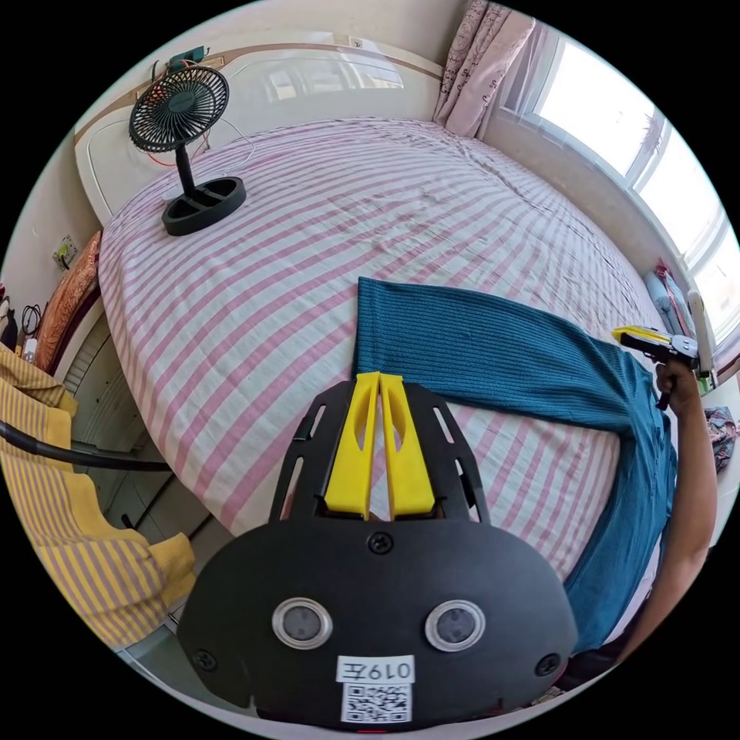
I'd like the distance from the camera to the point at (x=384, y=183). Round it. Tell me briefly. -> Roughly 0.43 m.
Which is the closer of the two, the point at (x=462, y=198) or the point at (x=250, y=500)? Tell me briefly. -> Should be the point at (x=250, y=500).
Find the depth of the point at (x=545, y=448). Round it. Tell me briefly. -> 0.25 m.
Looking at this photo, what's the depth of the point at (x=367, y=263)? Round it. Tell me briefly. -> 0.33 m, roughly.
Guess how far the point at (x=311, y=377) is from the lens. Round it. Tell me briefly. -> Estimated at 0.23 m.
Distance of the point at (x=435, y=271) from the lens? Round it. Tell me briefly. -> Around 0.33 m.
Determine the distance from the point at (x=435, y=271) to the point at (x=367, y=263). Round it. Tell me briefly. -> That's roughly 0.12 m.
